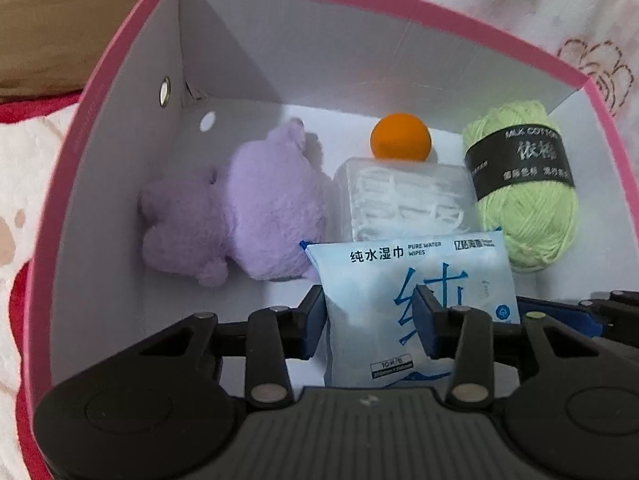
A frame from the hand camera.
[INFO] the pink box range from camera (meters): 0.09
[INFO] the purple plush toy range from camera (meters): 0.16
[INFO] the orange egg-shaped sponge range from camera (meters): 0.21
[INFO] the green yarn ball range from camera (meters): 0.19
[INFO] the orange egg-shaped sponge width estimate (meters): 0.04
